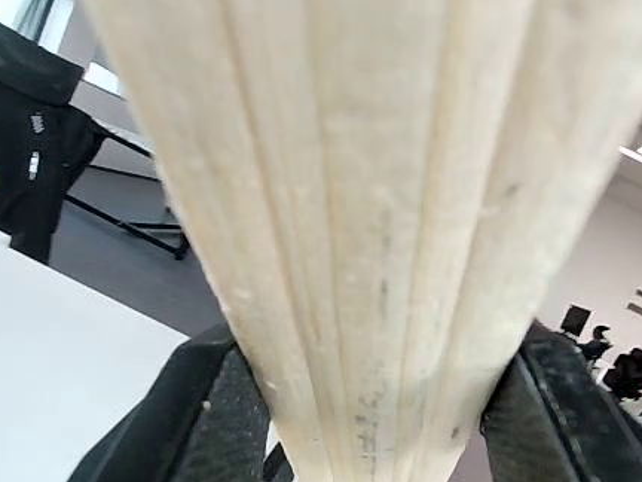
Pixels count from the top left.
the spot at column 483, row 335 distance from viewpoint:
0.06 m
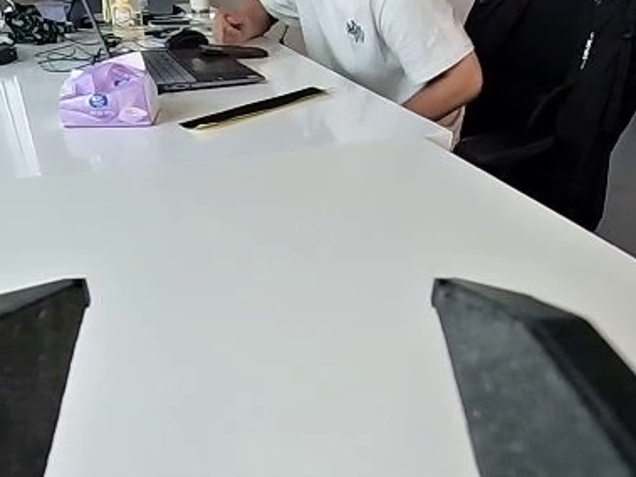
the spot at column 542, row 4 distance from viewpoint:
1.11 m
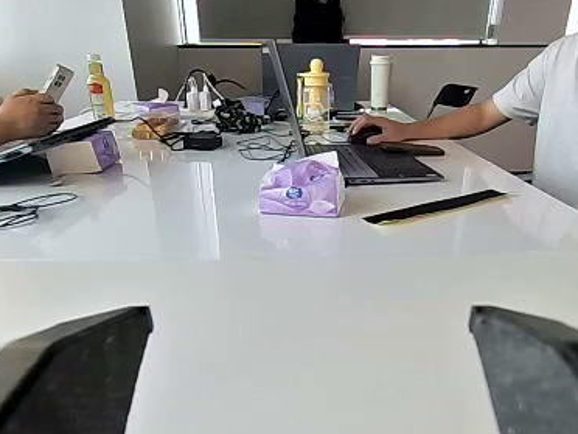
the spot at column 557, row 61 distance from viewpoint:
0.93 m
